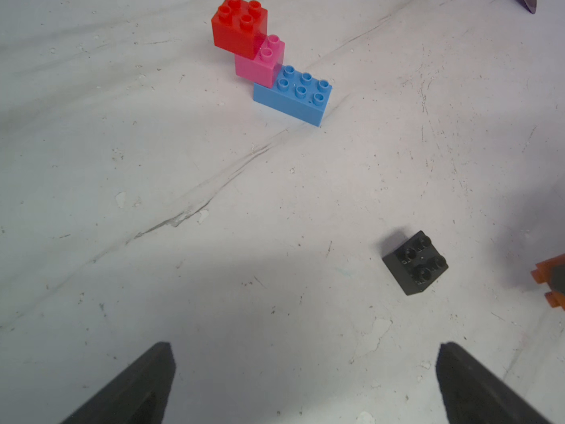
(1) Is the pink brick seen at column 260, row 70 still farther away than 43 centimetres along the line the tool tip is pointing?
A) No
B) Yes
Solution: A
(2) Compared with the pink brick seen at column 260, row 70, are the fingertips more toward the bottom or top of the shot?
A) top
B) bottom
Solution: B
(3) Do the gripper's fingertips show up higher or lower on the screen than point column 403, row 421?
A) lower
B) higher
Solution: B
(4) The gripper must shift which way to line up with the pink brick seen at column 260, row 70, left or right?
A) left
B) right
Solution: A
